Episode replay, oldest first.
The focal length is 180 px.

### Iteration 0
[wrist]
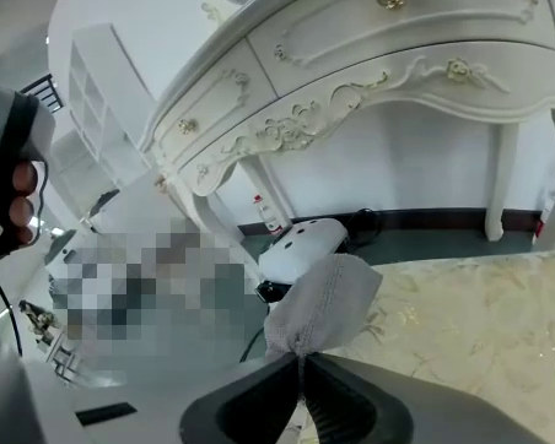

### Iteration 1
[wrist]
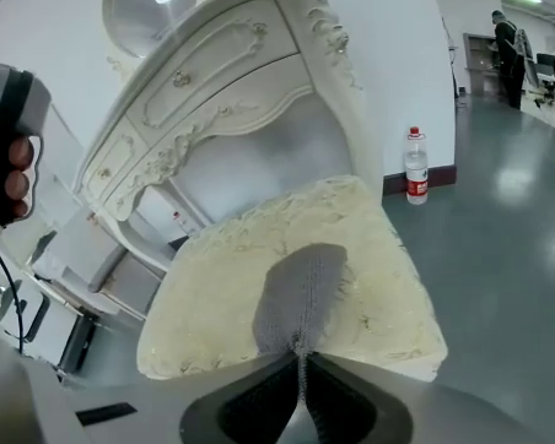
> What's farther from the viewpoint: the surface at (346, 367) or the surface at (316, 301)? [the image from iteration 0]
The surface at (316, 301)
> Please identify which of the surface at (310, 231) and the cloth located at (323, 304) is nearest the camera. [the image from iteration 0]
The cloth located at (323, 304)
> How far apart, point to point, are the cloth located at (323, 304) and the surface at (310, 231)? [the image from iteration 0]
51.6 centimeters
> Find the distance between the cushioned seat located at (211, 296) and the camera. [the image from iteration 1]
18.2 centimeters
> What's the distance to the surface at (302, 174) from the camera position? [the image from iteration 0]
86.7 centimeters
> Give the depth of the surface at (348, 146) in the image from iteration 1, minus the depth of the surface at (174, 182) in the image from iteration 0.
-23.7 centimeters
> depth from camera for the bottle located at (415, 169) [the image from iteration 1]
60.0 centimeters
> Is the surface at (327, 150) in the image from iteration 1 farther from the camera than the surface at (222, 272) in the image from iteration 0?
No
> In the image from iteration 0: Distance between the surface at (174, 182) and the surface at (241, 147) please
32.4 centimeters
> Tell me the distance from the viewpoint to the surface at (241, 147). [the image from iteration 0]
37.2 centimeters
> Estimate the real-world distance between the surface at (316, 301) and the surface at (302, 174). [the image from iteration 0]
81.1 centimeters
